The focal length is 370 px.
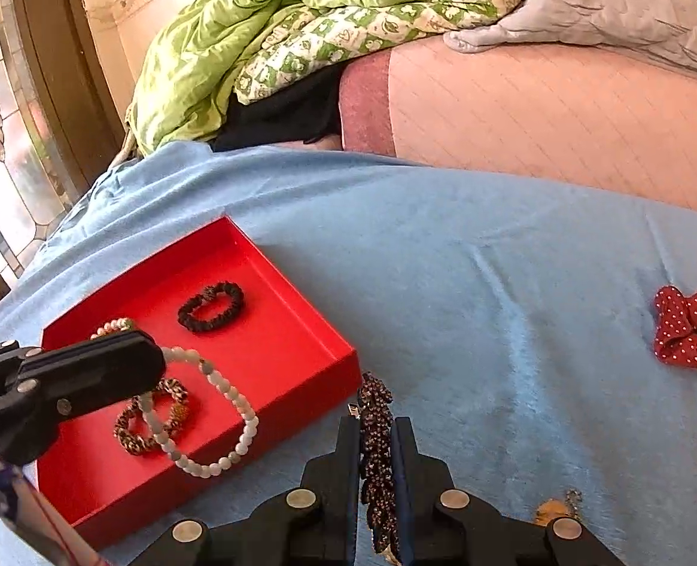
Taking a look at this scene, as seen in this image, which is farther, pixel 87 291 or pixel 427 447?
pixel 87 291

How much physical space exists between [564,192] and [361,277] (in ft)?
0.88

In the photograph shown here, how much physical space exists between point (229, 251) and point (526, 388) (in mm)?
298

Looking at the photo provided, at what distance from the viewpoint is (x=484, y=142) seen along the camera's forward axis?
0.44 meters

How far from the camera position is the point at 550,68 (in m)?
0.36

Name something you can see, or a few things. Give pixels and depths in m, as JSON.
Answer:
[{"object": "red tray", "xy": [317, 398], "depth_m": 0.198}, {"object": "blue bedspread", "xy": [496, 290], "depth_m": 0.260}]

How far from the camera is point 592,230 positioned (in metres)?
0.30

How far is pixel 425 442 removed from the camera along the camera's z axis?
0.598 feet

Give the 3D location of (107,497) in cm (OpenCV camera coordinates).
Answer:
(-16.6, 13.5, 17.5)

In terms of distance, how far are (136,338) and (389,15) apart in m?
0.51

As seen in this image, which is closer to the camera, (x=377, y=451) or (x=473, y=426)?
(x=377, y=451)

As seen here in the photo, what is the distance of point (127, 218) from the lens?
0.47 m

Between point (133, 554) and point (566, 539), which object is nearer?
point (566, 539)

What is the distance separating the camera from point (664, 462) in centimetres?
13.0

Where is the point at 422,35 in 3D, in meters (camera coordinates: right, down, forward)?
(0.096, -0.355, 0.425)

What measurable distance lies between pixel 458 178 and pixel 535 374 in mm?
288

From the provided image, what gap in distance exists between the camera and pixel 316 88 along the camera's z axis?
538 millimetres

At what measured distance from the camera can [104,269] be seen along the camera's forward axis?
0.39 meters
